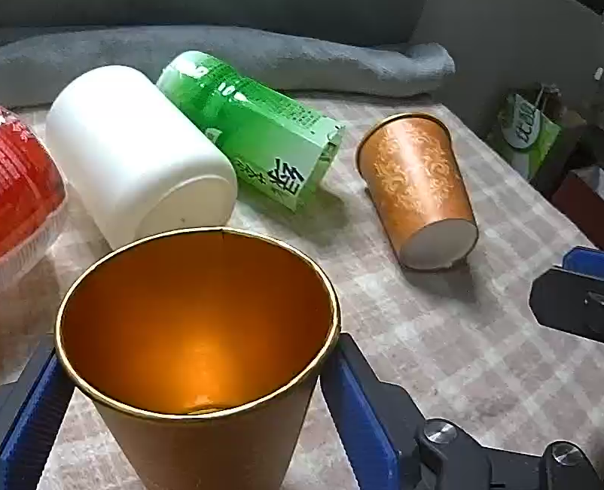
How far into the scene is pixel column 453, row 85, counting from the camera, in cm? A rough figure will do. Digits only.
62
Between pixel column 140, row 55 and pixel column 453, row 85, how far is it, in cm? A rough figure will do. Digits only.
47
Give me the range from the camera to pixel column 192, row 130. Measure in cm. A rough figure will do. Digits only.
21
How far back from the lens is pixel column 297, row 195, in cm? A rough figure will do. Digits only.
27
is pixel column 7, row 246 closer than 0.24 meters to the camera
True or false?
True
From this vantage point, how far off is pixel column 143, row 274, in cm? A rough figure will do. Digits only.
13
